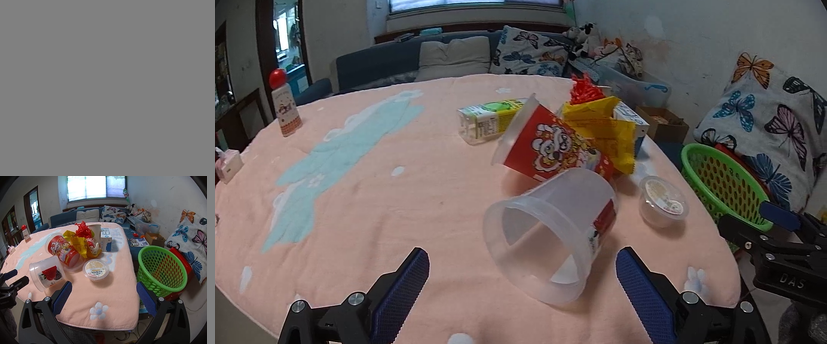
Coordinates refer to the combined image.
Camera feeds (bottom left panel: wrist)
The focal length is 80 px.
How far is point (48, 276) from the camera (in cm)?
16.2
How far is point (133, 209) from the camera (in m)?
1.50
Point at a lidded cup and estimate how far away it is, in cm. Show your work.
Position in the image: (96, 269)
Endpoints: (83, 272), (108, 266)
Size in pixels = sqrt((108 - 83)^2 + (272 - 266)^2) = 26 px
Real size ≈ 6.9 cm
Depth = focal length * real size / size in pixels = 80 * 6.9 / 26 = 21.2 cm
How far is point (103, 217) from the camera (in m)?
1.69
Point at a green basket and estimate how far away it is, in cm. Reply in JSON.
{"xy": [161, 271], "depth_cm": 39.6}
